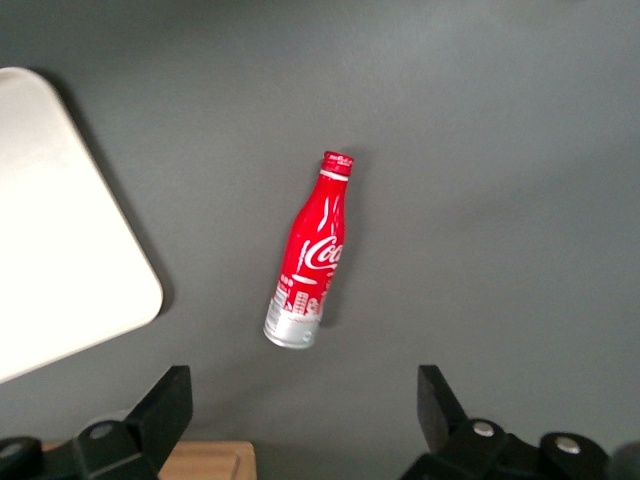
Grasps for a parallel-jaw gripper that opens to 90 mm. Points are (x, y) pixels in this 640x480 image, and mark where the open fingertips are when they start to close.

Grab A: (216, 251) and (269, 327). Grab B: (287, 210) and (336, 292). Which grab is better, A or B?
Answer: B

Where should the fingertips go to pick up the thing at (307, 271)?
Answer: [[274, 242], [347, 260]]

